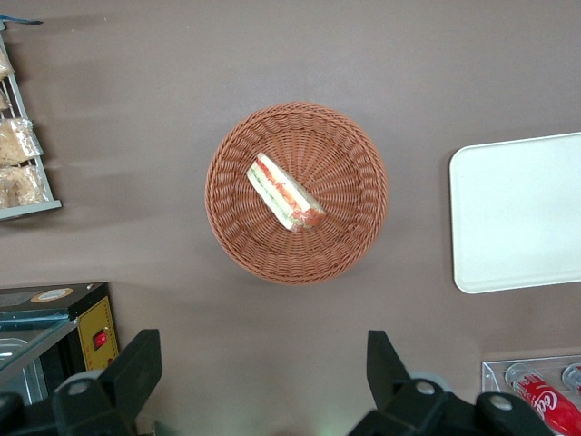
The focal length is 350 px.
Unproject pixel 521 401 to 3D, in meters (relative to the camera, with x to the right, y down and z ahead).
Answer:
(0.062, 0.049, 0.095)

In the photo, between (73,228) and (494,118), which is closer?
(494,118)

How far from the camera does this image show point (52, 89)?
1.948ft

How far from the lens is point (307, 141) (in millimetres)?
589

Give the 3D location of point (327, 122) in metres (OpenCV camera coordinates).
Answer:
(0.054, -0.158, 0.551)

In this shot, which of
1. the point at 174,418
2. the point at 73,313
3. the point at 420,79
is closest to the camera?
the point at 73,313

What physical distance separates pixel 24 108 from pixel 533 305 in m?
0.970

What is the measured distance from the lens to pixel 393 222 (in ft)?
2.053

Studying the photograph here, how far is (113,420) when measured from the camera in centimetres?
8.5

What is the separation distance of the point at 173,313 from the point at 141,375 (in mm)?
574

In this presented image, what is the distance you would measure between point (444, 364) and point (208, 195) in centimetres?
54.2

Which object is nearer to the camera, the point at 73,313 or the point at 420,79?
the point at 73,313

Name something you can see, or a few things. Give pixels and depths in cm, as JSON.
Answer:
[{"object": "cream tray", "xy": [517, 213], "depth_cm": 61.7}, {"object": "round reddish-brown wicker basket", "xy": [353, 155], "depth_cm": 58.1}, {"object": "black appliance", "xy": [55, 336], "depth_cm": 50.3}, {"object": "sandwich", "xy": [283, 193], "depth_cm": 51.7}]

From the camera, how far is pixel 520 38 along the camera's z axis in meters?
0.567

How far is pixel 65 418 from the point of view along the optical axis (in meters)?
0.091

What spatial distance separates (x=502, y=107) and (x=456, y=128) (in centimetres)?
8.2

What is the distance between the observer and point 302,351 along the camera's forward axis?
0.674m

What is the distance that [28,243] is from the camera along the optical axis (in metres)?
0.644
